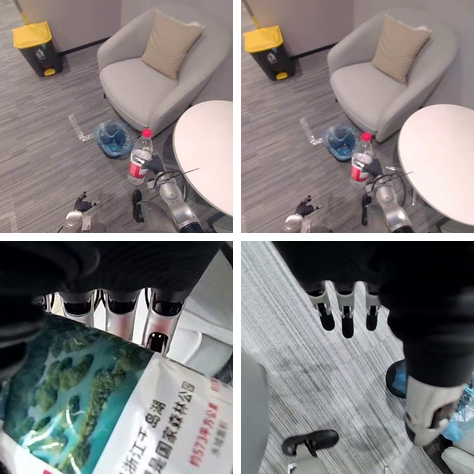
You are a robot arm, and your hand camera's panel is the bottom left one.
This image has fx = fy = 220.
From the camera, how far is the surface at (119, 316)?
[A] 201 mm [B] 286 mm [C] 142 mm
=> C
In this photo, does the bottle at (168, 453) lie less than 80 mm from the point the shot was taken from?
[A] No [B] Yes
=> B
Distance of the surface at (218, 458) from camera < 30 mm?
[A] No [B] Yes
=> A
